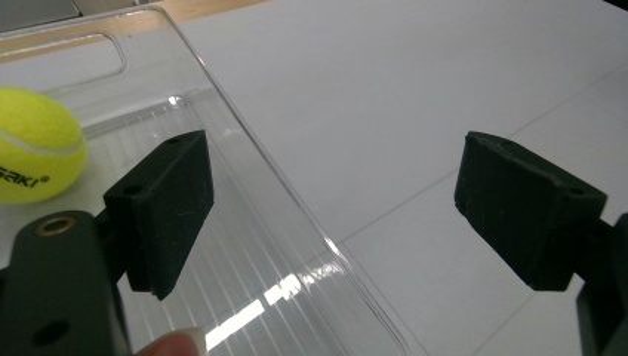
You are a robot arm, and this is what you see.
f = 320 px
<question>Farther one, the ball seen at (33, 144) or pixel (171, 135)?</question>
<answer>pixel (171, 135)</answer>
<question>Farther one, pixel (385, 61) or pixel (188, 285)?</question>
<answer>pixel (385, 61)</answer>
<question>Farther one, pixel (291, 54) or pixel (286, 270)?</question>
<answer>pixel (291, 54)</answer>
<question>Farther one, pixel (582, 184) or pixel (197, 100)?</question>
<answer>pixel (197, 100)</answer>
